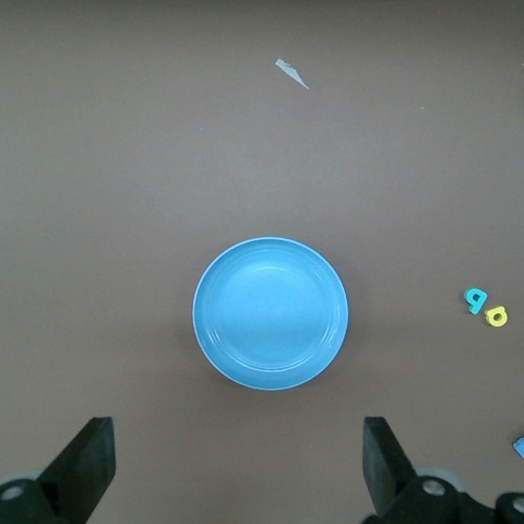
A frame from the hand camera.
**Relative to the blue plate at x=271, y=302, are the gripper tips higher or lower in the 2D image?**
The gripper tips are lower in the 2D image.

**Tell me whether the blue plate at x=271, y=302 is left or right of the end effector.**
Going by the photo, right.

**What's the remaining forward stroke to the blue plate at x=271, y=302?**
About 0.392 meters along the axis.

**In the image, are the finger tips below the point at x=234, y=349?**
Yes.

